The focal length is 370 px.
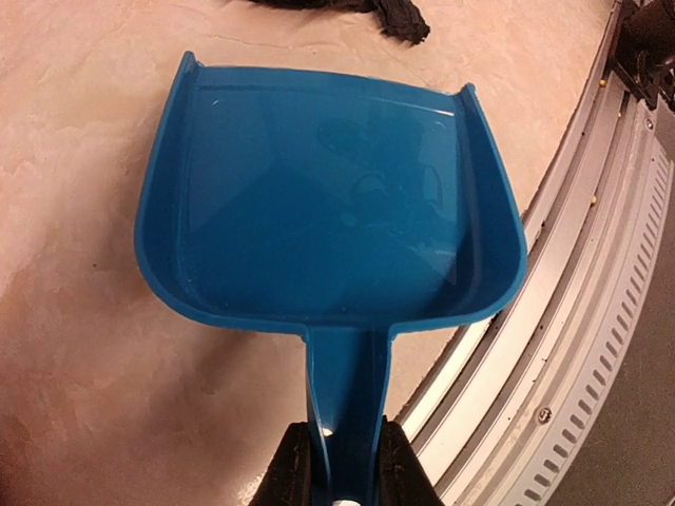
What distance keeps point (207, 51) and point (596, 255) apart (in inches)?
10.52

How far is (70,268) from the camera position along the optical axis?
0.14m

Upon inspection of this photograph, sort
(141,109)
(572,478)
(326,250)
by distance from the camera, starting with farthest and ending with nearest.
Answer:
(572,478)
(141,109)
(326,250)

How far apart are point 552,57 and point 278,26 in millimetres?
207

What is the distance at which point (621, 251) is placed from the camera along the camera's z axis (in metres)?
0.21

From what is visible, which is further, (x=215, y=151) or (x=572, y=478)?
(x=572, y=478)

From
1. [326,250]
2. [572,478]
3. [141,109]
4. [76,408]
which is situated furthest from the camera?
[572,478]

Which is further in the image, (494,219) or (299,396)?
(299,396)

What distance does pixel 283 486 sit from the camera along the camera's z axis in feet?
0.21

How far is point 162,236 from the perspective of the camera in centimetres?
9.6

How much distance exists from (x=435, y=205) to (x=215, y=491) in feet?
0.52

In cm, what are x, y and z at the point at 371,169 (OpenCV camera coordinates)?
(1.1, -2.9, 12.5)

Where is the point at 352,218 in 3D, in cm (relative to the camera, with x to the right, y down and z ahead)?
(0.5, -1.1, 11.8)

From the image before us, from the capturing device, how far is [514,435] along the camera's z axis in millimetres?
176

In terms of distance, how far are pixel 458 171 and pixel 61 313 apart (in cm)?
18.3

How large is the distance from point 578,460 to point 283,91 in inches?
10.63

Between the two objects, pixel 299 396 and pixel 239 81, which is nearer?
pixel 239 81

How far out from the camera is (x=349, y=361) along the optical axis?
0.08 meters

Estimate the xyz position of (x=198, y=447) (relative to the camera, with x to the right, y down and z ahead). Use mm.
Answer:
(-63, 88, 145)

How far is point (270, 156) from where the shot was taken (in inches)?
4.74

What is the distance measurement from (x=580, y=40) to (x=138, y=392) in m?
0.41

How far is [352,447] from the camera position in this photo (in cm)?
7.8

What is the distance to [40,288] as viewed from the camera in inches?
5.42
